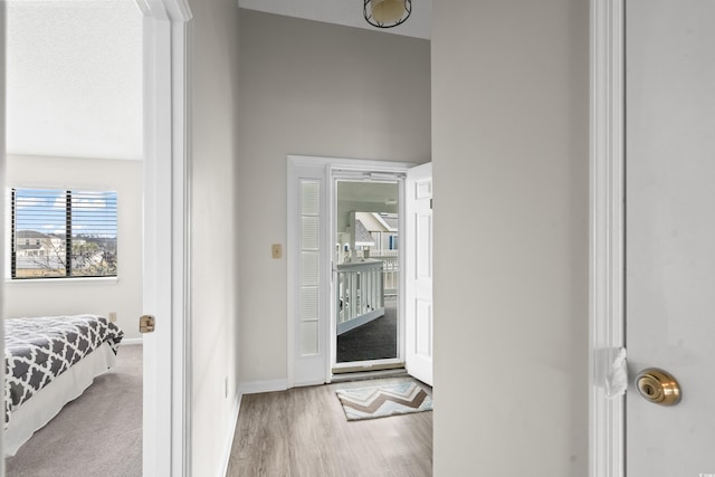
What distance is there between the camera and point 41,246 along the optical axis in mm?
4551

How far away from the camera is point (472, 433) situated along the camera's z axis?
1.24 meters

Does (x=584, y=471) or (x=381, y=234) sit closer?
(x=584, y=471)

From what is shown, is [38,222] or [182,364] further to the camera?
[38,222]

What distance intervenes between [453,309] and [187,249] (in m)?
0.98

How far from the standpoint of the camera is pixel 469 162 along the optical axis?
1.27 meters

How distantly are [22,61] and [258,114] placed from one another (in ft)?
5.35

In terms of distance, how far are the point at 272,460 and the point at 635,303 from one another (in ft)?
6.76

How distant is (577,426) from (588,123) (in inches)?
29.2

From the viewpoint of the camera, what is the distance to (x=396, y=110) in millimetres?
3484

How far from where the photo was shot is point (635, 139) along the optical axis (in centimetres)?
75

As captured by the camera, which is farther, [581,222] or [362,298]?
[362,298]

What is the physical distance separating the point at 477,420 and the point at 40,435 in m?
3.00

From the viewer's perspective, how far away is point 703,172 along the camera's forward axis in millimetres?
643

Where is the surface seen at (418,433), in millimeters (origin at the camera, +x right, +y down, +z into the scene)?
(407, 1307, 2350)

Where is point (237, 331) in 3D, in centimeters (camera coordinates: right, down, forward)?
(-97, 75, 283)

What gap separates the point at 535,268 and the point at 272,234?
243cm

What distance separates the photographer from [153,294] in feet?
3.79

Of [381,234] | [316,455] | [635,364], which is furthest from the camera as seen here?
[381,234]

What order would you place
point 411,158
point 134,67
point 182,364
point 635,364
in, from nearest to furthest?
1. point 635,364
2. point 182,364
3. point 134,67
4. point 411,158

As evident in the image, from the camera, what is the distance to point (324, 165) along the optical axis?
321 centimetres

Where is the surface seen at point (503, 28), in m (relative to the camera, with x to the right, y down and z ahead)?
(0.46, -0.66, 1.11)

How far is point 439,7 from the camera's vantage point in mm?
1434
